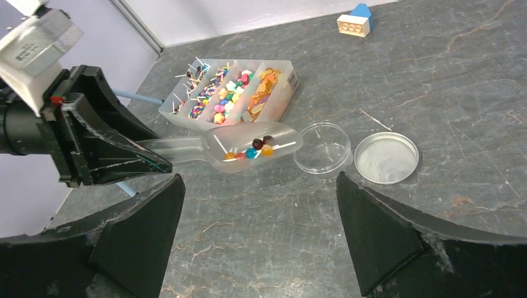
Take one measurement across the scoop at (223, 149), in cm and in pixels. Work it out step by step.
Real size ≈ 15.8 cm
Edges: (168, 160), (301, 135)
Size in pixels = √((301 − 168)² + (160 − 135)²) = 135 px
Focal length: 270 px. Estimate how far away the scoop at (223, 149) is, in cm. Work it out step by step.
Distance = focal length × real size ÷ size in pixels = 270 × 15.8 ÷ 135 = 31.6 cm
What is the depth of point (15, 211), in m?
0.677
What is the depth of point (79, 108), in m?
0.220
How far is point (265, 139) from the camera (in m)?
0.327
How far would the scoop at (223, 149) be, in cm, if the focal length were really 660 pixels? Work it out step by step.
Distance = focal length × real size ÷ size in pixels = 660 × 15.8 ÷ 135 = 77.2 cm
